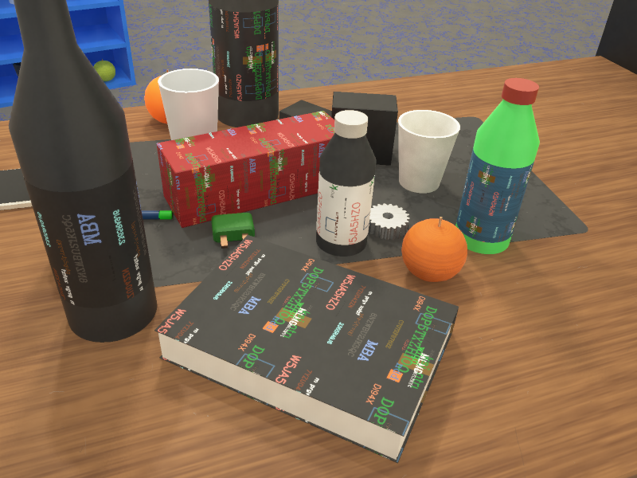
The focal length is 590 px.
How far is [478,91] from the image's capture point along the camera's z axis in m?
0.945

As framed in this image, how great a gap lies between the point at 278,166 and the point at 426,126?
192 millimetres

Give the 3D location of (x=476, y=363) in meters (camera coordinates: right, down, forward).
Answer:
(0.132, 0.104, 0.496)

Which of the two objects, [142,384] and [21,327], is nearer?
[142,384]

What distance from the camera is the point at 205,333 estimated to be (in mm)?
466

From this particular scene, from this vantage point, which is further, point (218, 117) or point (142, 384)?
point (218, 117)

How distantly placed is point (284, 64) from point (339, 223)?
2.163 m

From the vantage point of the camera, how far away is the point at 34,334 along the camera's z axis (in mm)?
501

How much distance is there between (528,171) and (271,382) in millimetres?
314

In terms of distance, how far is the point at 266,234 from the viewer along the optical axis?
2.049 ft

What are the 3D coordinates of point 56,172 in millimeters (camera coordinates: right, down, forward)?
(-175, -44, 396)

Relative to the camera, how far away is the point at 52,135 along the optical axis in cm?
38.3

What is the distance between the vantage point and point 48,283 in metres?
0.552

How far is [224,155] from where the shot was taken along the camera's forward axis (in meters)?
0.615

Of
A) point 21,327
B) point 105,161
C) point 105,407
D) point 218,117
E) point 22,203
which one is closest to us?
point 105,161

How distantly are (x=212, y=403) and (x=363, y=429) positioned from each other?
11.9cm

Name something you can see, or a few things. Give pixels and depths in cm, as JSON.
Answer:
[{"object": "gear", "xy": [388, 221], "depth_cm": 62.5}, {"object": "cup", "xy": [189, 105], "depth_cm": 64.4}, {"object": "bottle", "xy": [500, 170], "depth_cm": 55.4}, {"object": "book", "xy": [313, 342], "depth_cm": 46.3}]

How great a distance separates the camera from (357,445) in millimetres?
430
